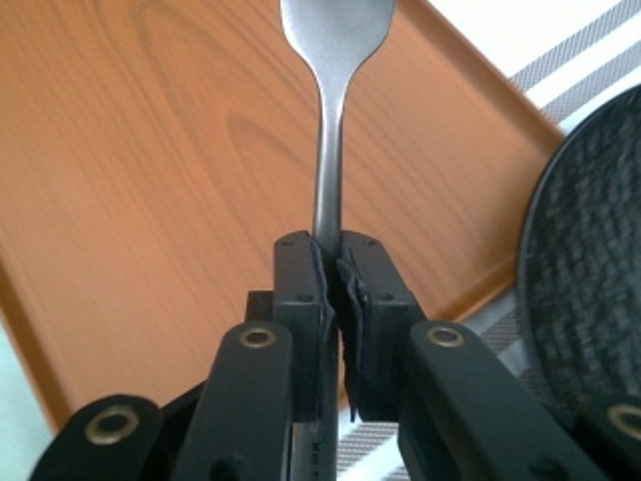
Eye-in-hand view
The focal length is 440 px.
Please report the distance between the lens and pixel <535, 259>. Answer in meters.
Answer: 0.180
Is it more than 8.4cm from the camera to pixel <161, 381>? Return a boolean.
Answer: true
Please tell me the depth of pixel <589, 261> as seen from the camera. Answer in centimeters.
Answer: 18.6
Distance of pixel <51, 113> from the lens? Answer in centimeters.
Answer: 23.7
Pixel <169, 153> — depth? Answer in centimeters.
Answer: 22.8
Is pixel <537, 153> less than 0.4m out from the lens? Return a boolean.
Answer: true
